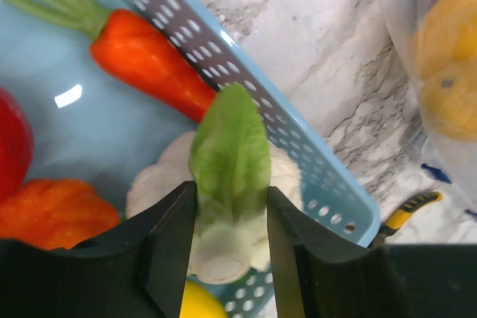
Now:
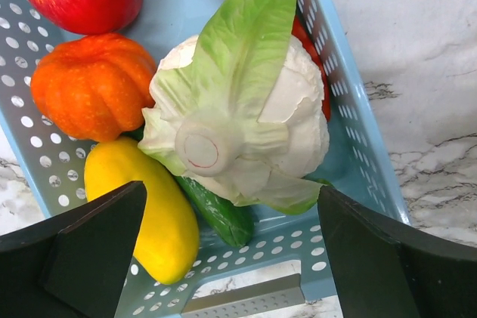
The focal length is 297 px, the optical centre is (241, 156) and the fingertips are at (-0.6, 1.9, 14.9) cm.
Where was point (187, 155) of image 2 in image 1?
[212, 277]
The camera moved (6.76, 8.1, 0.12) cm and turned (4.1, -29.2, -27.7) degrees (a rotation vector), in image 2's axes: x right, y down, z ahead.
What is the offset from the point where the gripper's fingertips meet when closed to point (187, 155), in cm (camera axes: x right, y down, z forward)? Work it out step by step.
Same point in image 1: (212, 277)
Lens distortion: small
With the camera's turn undone = (212, 277) rotated by (-4.1, 29.2, 27.7) degrees = (301, 315)
Parallax in y = 315 - 155 = 160 px
Pixels from centre = 315 - 156 = 159 px
Depth = (focal length * move down - pixels from centre * move ahead) / parallax = (297 * 8.1 - 159 * 0.12) / 160 = (2405.7 - 19.08) / 160 = 2386.62 / 160 = 14.9 cm
Right of the camera = (x - centre x) * depth / focal length = (187 - 241) * 14.9 / 297 = -2.7 cm
Down from the camera = (y - centre y) * depth / focal length = (155 - 156) * 14.9 / 297 = -0.1 cm
From the fingertips = (right, down, depth) - fingertips = (-2.7, -0.1, 14.9) - (-0.6, 1.9, 14.9) = (-2.1, -2.0, 0.0) cm
Between the fingers? maybe
